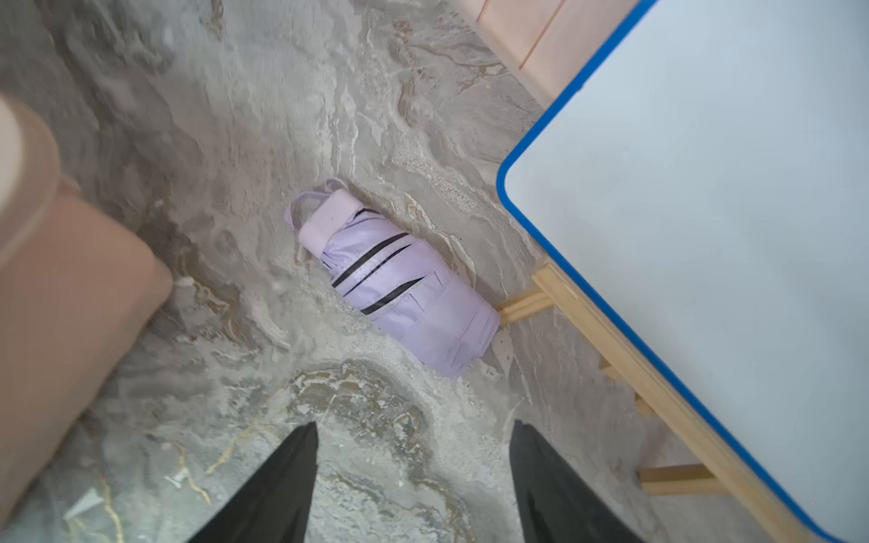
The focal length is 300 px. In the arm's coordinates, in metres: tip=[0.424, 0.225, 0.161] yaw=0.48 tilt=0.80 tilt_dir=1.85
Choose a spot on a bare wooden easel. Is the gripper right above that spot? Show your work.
Bare wooden easel: pixel (611, 338)
Going straight down, the gripper lands at: (379, 402)
Gap right in the image ≈ 0.131 m
Gap up in the image ≈ 0.039 m
Image right, in the arm's axes = (cos(yaw), sin(yaw)) = (cos(0.48), sin(0.48)) = (0.887, 0.462)
Image up, in the arm's axes = (-sin(yaw), cos(yaw)) = (-0.462, 0.887)
Move = gap right × image right + gap up × image up = 0.131 × (0.887, 0.462) + 0.039 × (-0.462, 0.887) = (0.098, 0.095) m
Goal = tip + move = (0.424, 0.225) + (0.098, 0.095) = (0.522, 0.320) m
Distance to move = √(0.098² + 0.095²) = 0.136 m
Lined up (within 0.02 m)? 0.136 ≥ 0.02, so no
